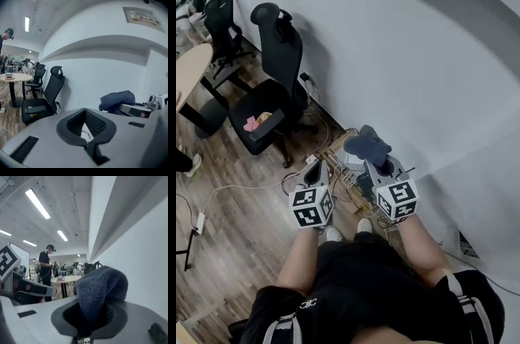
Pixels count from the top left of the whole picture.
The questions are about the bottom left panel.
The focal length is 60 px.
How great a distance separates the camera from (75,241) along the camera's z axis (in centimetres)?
495.8

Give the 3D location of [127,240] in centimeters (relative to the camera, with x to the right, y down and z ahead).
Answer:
(34.3, -16.5, 40.4)

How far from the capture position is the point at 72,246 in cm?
490.4

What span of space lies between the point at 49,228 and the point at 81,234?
2.122m

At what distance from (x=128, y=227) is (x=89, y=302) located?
53.7 cm

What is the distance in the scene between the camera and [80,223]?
2.902 metres

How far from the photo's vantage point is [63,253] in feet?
15.657

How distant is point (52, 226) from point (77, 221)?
152.3 cm

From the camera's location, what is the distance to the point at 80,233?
3.965 m

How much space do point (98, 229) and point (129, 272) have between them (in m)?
0.546

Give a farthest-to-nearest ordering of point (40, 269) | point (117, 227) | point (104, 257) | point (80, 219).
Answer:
1. point (80, 219)
2. point (40, 269)
3. point (104, 257)
4. point (117, 227)

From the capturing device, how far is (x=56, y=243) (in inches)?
188.43

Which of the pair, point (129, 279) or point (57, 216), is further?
point (57, 216)

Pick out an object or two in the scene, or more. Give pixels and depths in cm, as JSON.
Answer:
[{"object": "cloth", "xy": [100, 285], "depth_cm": 6.4}]

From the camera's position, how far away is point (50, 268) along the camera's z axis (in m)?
1.490

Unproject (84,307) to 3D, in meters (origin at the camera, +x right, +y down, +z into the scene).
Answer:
(-0.001, 0.057, 0.062)

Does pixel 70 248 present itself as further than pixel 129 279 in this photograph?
Yes

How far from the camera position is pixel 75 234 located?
4064 millimetres
